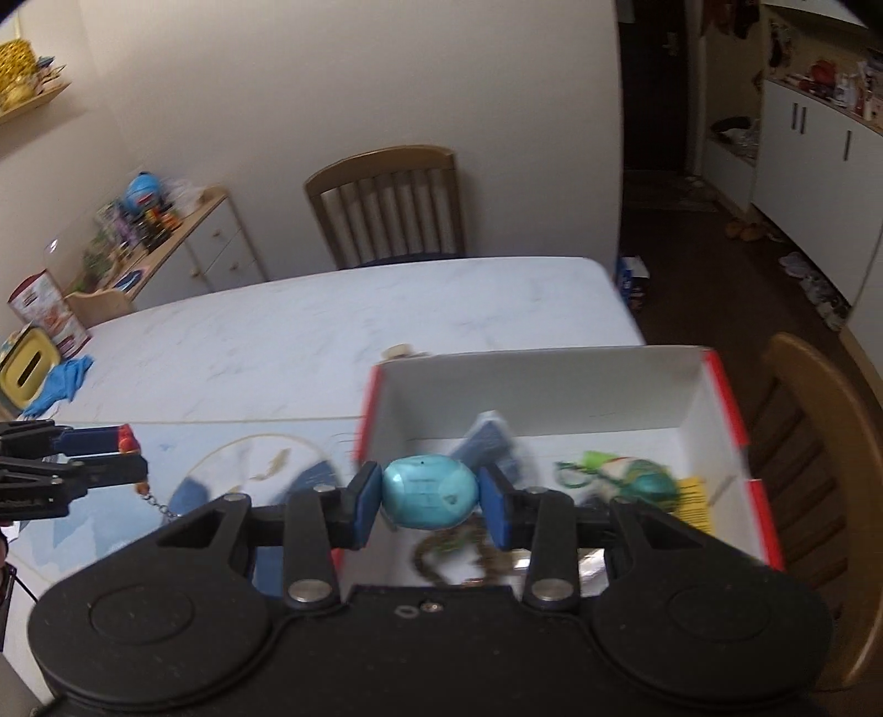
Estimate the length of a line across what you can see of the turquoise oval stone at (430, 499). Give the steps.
Real span: about 2.4 cm
Endpoints: (430, 454), (430, 529)
Apparent span = 529 - 454 = 75 px
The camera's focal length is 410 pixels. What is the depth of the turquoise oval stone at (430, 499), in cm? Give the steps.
Depth = focal length * real span / apparent span = 410 * 2.4 / 75 = 13.1 cm
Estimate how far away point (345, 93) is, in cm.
96.8
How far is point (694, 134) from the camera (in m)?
2.085
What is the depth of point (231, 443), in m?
0.455
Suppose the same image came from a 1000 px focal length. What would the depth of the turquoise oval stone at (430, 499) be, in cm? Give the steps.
Depth = focal length * real span / apparent span = 1000 * 2.4 / 75 = 32.0 cm
